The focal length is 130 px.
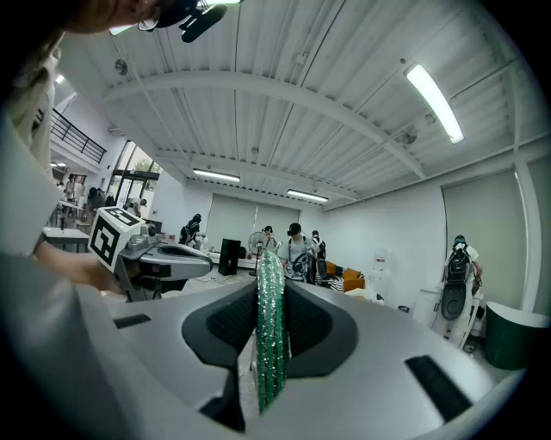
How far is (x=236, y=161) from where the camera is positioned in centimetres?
287.2

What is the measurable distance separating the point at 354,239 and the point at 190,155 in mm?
5013

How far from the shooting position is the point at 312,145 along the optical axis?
6.669 ft

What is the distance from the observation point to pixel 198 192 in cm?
450.9

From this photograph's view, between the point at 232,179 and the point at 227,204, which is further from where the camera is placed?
the point at 227,204

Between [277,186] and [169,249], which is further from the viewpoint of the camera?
[277,186]

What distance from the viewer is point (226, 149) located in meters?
2.487

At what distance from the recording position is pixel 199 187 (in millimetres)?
4515

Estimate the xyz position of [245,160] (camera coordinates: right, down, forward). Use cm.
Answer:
(-67.4, -133.5, 281.7)

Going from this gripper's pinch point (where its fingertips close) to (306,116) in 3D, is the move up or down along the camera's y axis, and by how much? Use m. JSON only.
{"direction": "up", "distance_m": 1.419}

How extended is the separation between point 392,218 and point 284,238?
361.6 cm

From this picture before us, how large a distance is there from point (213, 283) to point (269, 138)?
3359mm

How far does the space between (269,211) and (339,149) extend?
3488 mm

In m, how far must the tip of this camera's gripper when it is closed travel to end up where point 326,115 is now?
2.007

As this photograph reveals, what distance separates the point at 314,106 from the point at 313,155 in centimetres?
122.3

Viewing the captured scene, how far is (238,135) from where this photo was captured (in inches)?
79.17

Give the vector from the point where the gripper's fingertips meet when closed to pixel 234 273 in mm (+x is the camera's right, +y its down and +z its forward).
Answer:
(-1276, 1723, 3739)

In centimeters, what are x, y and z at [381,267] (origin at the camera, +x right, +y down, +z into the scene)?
(233.5, 109.1, 227.1)

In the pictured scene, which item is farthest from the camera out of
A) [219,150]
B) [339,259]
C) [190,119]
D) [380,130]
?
[339,259]

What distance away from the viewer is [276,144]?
216.3cm

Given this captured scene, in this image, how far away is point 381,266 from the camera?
89.50 inches

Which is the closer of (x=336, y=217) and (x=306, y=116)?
(x=306, y=116)

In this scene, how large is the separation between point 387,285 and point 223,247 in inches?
173.62

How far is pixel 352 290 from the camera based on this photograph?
8.861 feet

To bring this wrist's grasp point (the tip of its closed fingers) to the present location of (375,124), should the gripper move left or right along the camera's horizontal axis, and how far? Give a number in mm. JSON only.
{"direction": "right", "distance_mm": 1362}

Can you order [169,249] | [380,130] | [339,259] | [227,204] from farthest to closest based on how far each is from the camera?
[227,204] > [339,259] > [380,130] > [169,249]

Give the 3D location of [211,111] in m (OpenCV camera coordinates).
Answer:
(-0.935, -1.573, 1.478)
